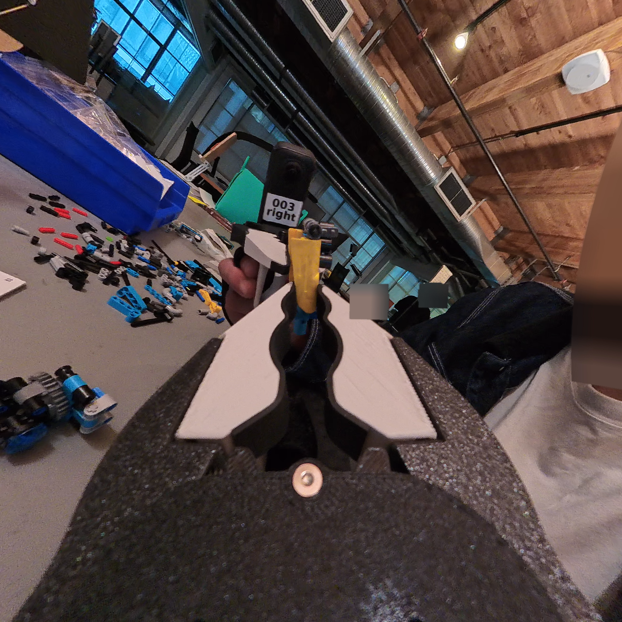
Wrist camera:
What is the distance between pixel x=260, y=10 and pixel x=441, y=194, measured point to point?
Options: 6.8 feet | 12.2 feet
12.2 feet
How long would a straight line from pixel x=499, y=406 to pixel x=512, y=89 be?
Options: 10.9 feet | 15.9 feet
10.9 feet
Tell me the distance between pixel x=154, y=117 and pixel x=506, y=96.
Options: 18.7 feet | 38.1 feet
18.7 feet
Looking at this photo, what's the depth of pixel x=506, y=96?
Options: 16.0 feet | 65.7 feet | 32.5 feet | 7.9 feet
7.9 feet
